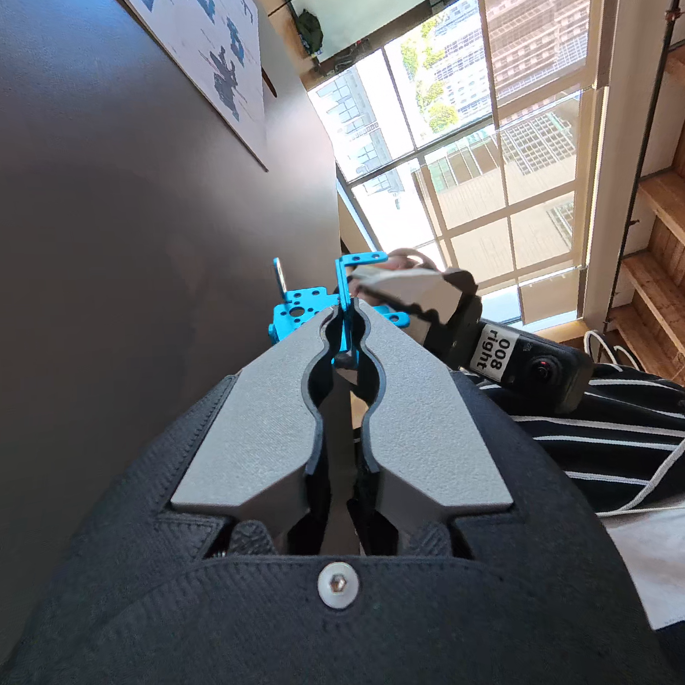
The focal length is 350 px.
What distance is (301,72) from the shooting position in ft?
10.54

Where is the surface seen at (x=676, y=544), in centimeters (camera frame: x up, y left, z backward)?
(-13.4, -22.2, -23.3)

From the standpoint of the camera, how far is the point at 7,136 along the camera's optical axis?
12.5 cm

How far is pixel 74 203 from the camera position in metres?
0.14

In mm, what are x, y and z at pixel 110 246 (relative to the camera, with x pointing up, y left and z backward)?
(40, 97, -150)

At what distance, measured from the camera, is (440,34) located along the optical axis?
111.54 inches

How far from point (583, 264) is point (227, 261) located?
18.838ft

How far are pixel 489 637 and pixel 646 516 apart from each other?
0.30 m

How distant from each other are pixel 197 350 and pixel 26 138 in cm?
10.1

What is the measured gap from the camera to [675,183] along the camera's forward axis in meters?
3.43

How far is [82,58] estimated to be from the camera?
0.540ft

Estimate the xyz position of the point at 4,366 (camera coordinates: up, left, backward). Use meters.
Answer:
(-0.007, 0.099, -0.106)

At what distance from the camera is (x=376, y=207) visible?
4165 mm

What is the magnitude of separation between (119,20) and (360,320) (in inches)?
8.99

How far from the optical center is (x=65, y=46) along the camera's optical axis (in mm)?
159

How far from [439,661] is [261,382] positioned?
2.63 inches

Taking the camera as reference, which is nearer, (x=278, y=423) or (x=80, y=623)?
(x=80, y=623)

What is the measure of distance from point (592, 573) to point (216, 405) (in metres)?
0.08

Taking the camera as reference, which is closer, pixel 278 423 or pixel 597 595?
pixel 597 595

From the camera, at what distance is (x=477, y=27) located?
2.79 m
